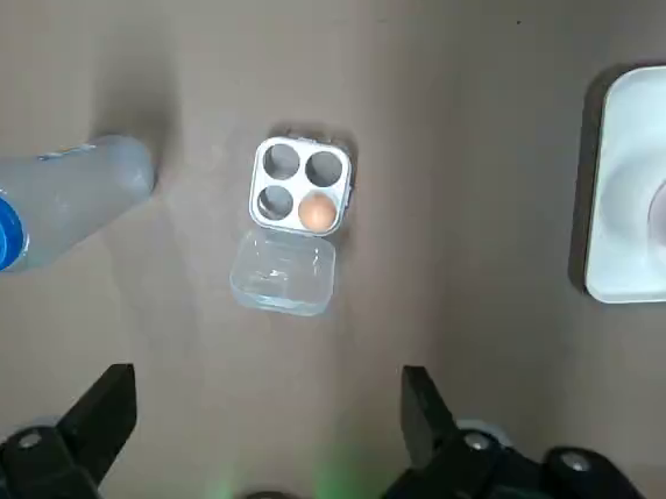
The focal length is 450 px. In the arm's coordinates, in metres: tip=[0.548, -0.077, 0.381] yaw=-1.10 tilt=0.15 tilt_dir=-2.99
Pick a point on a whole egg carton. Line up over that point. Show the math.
Whole egg carton: at (303, 182)
Spot straight below the gripper: (308, 187)
Error right in the picture: about -0.006 m
Error up in the picture: about 0.005 m
Picture right, in the arm's axes = (cos(yaw), sin(yaw)) = (cos(-1.10), sin(-1.10)) = (0.454, -0.891)
Picture up, in the arm's axes = (-sin(yaw), cos(yaw)) = (0.891, 0.454)
Move = error right * picture right + error up * picture up = -0.006 * (0.454, -0.891) + 0.005 * (0.891, 0.454) = (0.002, 0.008) m
New position = tip + move = (0.548, -0.077) + (0.002, 0.008) = (0.550, -0.069) m
Length of the move = sqrt(0.002^2 + 0.008^2) = 0.008 m
Lined up before the move (within 0.02 m)? 0.008 < 0.02, so yes
